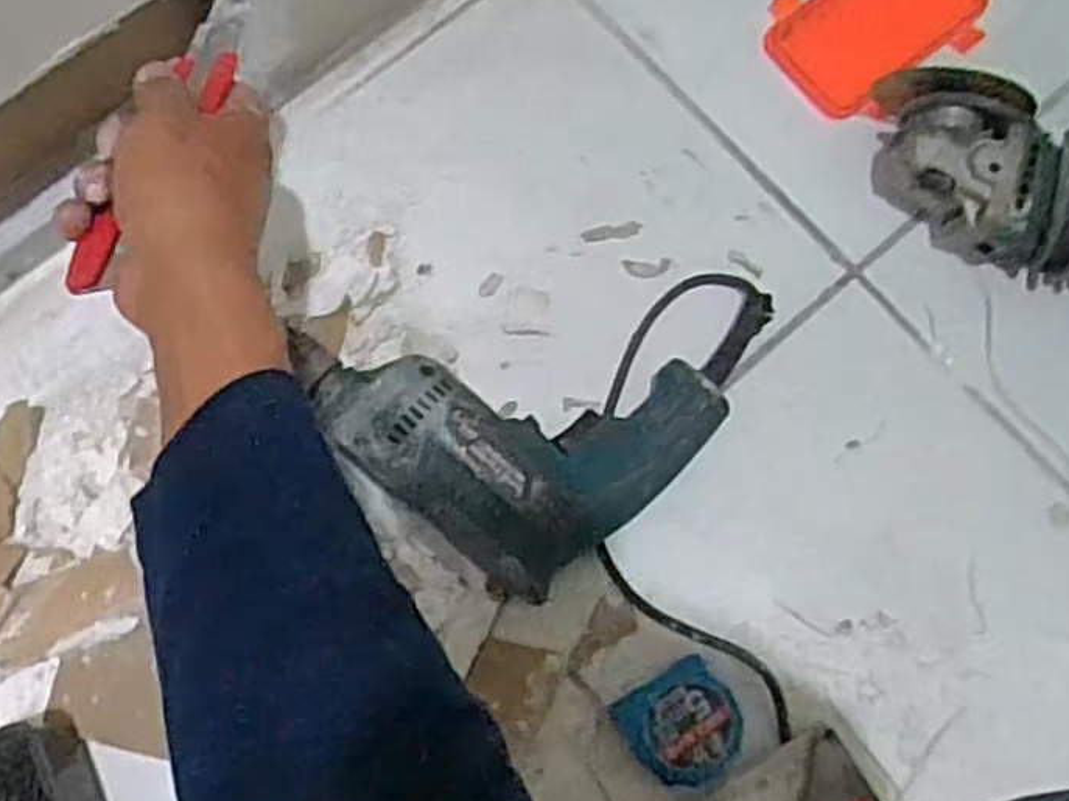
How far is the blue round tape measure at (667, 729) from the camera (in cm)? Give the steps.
Endpoints: (652, 678), (718, 779)
True size ≈ 6.6 cm
Apparent size = sqrt((718 - 652)^2 + (779 - 678)^2) = 121 px
Focal length ≈ 990 px
Distance = focal length * true size / apparent size = 990 * 6.6 / 121 = 54.0 cm
